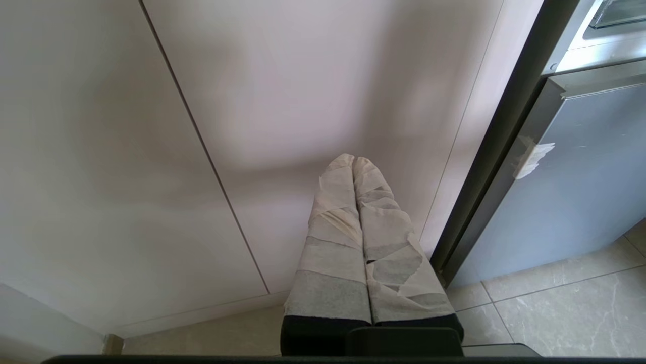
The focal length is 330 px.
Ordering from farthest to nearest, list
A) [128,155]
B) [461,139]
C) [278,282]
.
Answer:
[278,282] → [461,139] → [128,155]

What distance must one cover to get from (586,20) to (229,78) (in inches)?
20.93

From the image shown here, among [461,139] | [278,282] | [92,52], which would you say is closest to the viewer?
[92,52]

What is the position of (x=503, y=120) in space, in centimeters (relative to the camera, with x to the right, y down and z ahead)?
(35.7, -12.7, 65.1)

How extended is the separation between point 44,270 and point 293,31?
0.718 meters

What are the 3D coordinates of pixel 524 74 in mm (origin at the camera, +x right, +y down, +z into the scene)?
(352, -192, 576)

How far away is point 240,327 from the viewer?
1.084 m

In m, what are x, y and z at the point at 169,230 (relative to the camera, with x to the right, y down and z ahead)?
(-0.313, 0.093, 0.677)

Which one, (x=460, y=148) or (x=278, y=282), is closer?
(x=460, y=148)

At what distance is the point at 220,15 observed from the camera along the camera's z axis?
0.390 m

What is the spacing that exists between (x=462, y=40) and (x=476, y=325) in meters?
0.923

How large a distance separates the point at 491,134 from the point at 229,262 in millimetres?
676

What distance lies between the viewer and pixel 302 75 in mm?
475

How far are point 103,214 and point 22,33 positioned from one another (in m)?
0.332

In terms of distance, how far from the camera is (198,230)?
0.699m

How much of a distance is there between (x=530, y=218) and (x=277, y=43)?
2.417ft

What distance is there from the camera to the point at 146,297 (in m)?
0.876

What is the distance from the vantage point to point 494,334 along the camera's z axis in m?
1.039

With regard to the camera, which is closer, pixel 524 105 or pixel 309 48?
pixel 309 48

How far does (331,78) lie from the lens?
490mm

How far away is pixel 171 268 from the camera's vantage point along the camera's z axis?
791mm

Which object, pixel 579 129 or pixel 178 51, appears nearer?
pixel 178 51

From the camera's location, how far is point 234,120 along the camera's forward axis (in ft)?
1.664
